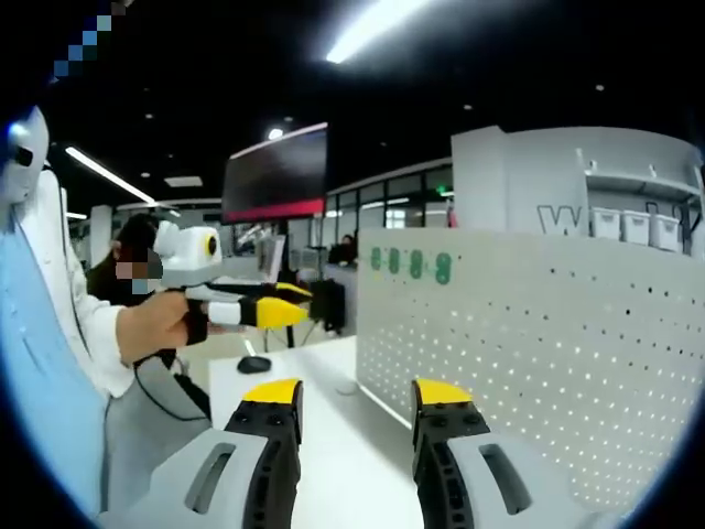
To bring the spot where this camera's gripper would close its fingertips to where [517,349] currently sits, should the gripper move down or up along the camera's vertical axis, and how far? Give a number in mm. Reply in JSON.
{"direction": "down", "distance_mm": 37}

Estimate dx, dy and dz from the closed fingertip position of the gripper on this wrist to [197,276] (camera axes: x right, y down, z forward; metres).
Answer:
(-0.180, -0.051, 0.079)

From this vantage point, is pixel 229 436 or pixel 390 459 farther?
pixel 390 459

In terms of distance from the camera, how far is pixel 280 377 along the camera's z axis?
1.757ft

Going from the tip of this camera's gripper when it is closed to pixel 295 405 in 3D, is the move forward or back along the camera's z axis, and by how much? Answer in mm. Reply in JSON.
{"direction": "back", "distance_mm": 44}

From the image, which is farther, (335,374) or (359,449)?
(335,374)

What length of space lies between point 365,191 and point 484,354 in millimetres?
5226

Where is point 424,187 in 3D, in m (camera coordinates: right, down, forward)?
(1.245, -1.539, 3.952)

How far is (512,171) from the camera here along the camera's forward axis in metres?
2.15

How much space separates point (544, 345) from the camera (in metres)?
0.19

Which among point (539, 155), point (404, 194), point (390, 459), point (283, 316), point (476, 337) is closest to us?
point (283, 316)

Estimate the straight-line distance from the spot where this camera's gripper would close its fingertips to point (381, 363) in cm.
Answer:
34.1

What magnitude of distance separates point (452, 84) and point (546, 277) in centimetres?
241.3

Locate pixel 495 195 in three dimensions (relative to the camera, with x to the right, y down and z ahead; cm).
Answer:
(160.4, -88.4, 225.5)

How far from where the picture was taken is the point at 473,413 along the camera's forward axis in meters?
0.06

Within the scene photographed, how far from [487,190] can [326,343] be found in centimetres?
257.8

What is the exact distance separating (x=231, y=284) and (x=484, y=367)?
334 mm

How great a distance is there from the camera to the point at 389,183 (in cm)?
469.0

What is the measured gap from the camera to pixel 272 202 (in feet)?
2.65

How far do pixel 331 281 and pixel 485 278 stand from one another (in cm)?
256.9

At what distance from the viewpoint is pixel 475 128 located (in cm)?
228.4

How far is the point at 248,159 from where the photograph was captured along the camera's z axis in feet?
2.76

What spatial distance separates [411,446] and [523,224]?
2.73 metres

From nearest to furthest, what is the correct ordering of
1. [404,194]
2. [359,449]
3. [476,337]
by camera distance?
[476,337], [359,449], [404,194]

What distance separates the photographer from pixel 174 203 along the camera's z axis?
397.5cm

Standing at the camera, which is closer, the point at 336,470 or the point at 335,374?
the point at 336,470

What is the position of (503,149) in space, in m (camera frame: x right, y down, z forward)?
(1.787, -1.489, 2.125)
